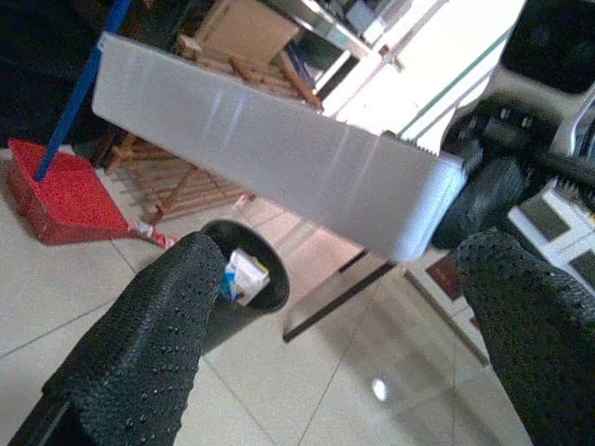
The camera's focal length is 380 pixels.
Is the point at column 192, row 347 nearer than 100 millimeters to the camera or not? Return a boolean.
True
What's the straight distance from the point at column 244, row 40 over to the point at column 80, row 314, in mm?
Around 806 millimeters.
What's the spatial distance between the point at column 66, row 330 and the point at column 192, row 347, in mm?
Around 782 millimeters.
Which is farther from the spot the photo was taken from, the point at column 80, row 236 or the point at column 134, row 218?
The point at column 134, row 218.
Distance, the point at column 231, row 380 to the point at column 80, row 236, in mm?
Around 479 millimeters.
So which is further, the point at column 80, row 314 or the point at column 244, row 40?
The point at column 244, row 40.
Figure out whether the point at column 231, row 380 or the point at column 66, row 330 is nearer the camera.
The point at column 66, row 330.
